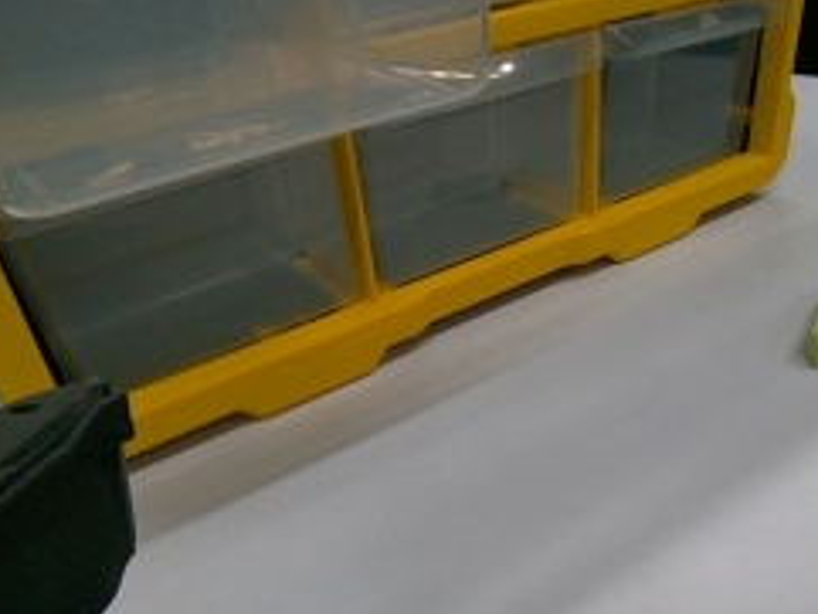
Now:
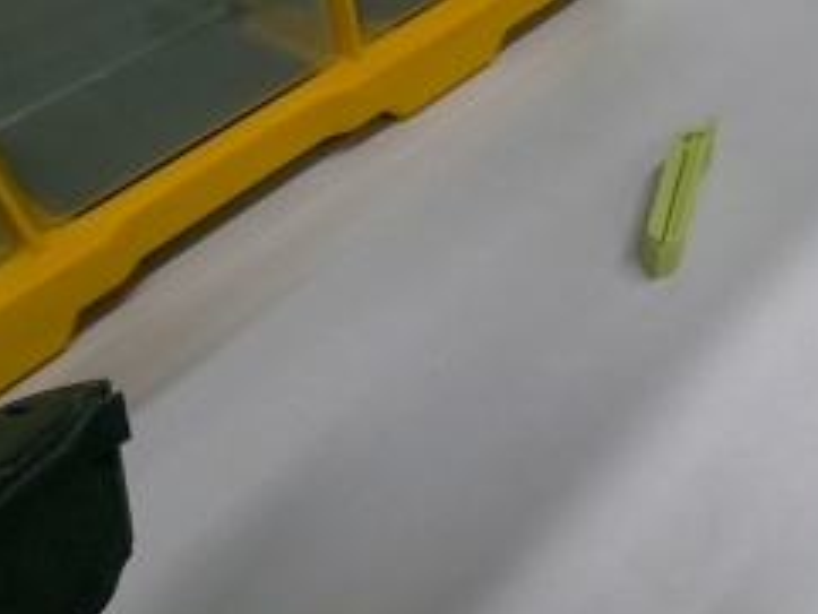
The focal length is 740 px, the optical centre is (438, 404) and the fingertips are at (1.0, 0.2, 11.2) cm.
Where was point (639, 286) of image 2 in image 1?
[803, 373]
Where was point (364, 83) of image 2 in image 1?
[597, 230]
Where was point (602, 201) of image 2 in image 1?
[775, 321]
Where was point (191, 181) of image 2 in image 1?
[475, 276]
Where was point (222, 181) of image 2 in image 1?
[493, 281]
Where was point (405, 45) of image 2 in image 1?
[628, 211]
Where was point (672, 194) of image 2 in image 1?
out of view
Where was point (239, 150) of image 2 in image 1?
[508, 262]
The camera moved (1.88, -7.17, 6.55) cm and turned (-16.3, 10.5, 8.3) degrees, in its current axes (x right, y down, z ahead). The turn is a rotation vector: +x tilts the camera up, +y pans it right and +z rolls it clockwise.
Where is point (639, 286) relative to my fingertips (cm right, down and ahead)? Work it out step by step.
Same point in image 1: (803, 373)
Lens distortion: small
Without the rotation = (803, 373) rotated by (16.3, -10.5, -8.3) degrees = (640, 120)
Shift in y = 120 - 286 = -166 px
Pixels from centre = 120 - 404 = -284 px
Depth = (focal length * move down - pixels from centre * move ahead) / shift = (740 * (-7.17) - (-284) * 6.55) / (-166) = (-5305.8 - (-1860.2)) / (-166) = -3445.6 / (-166) = 20.8 cm
Right of the camera = (x - centre x) * depth / focal length = (639 - 438) * 20.8 / 740 = 5.6 cm
Down from the camera = (y - centre y) * depth / focal length = (286 - 404) * 20.8 / 740 = -3.3 cm
Offset = (right, down, depth) - fingertips = (5.6, -3.3, 20.8) - (1.0, 0.2, 11.2) = (4.6, -3.5, 9.6) cm
Between the fingers? no
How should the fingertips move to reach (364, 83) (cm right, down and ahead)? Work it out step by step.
Same point in image 1: (597, 230)
Lens distortion: small
Without the rotation = (597, 230) rotated by (16.3, -10.5, -8.3) degrees = (424, -23)
Shift in y = -23 - 83 = -106 px
Pixels from centre = -23 - 404 = -427 px
Depth = (focal length * move down - pixels from centre * move ahead) / shift = (740 * (-7.17) - (-427) * 6.55) / (-106) = (-5305.8 - (-2796.85)) / (-106) = -2508.95 / (-106) = 23.7 cm
Right of the camera = (x - centre x) * depth / focal length = (364 - 438) * 23.7 / 740 = -2.4 cm
Down from the camera = (y - centre y) * depth / focal length = (83 - 404) * 23.7 / 740 = -10.3 cm
Offset = (right, down, depth) - fingertips = (-2.4, -10.3, 23.7) - (1.0, 0.2, 11.2) = (-3.4, -10.5, 12.5) cm
Between the fingers? no
